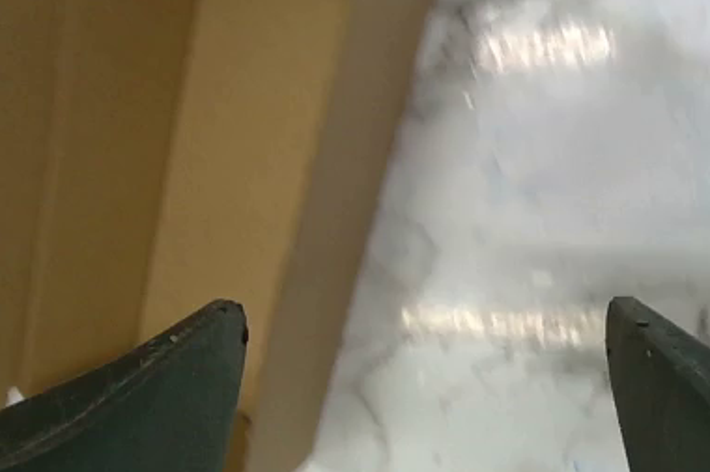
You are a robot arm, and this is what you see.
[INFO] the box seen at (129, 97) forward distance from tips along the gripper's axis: 4.0 inches.
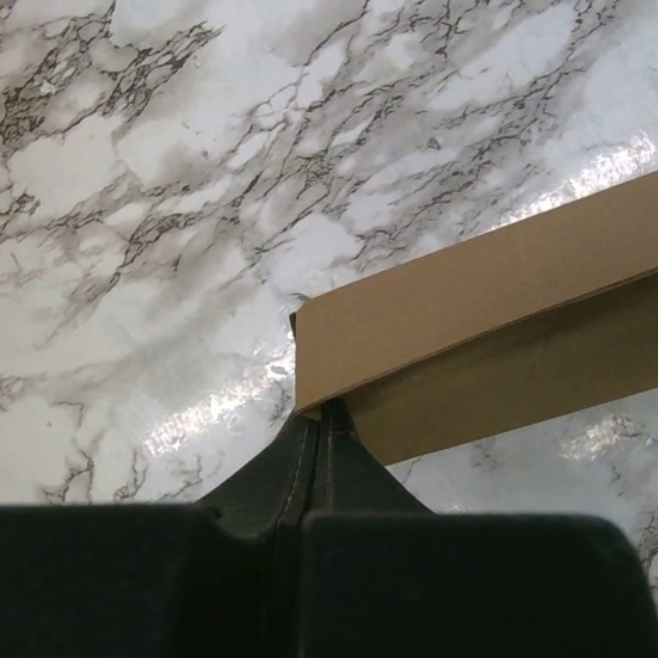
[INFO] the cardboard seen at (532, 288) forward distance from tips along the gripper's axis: 0.5 inches.
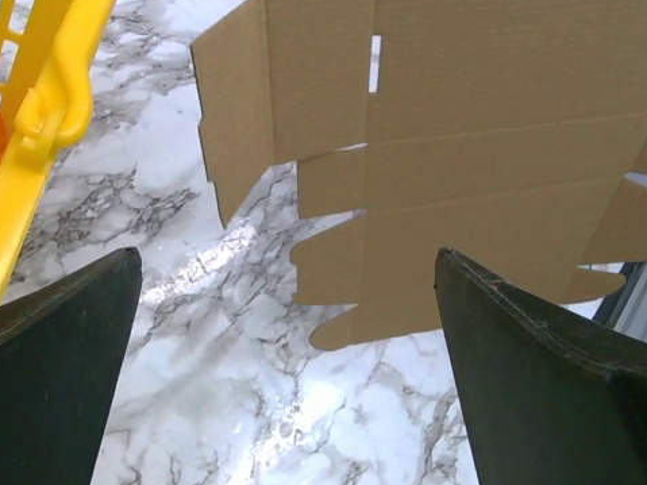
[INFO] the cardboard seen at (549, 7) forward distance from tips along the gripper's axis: 5.3 inches.
